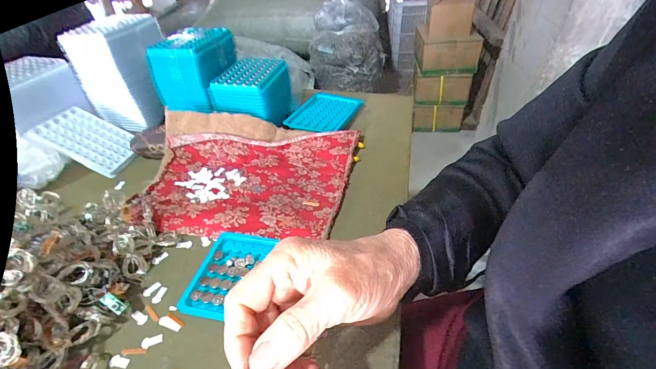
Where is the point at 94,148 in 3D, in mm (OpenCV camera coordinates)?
(-357, -54, 481)

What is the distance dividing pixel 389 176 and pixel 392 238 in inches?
10.75

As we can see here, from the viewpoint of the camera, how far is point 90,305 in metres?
0.287

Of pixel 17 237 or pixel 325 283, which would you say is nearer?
pixel 325 283

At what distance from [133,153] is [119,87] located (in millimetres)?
120

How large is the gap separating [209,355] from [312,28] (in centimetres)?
197.1

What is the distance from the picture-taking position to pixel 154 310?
0.305 m

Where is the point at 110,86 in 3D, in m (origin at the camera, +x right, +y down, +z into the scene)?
(-0.359, -0.162, 0.519)

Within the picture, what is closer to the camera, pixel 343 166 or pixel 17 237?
pixel 17 237

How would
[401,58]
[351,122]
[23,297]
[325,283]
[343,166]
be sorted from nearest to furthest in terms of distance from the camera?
[325,283]
[23,297]
[343,166]
[351,122]
[401,58]

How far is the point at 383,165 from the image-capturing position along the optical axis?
1.592 feet

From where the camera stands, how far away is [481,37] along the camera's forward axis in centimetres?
170.5

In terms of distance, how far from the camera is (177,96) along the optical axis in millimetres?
520

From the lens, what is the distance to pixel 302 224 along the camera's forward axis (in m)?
0.366

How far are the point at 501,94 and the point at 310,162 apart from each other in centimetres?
128.7

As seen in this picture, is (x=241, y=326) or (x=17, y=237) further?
(x=17, y=237)

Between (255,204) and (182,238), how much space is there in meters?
0.093

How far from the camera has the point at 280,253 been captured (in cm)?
18.9

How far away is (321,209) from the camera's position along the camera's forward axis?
0.387 m

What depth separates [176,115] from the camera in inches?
18.24

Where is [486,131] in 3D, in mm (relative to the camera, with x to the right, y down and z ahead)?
(785, -263, 1557)

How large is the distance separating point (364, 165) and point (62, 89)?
0.502m

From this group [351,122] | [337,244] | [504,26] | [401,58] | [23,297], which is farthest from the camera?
[401,58]
